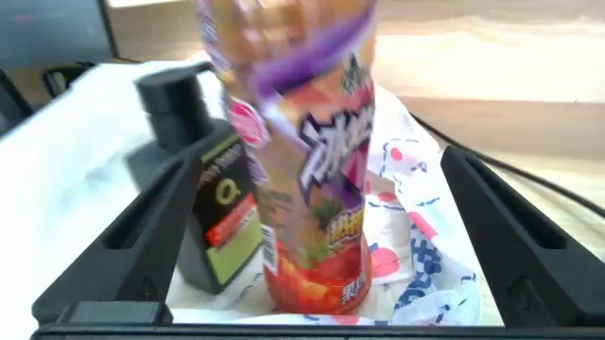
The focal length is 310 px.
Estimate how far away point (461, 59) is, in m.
0.392
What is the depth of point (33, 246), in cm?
16.4
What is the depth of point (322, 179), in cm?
12.2
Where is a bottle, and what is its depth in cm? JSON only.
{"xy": [221, 240], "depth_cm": 19.2}
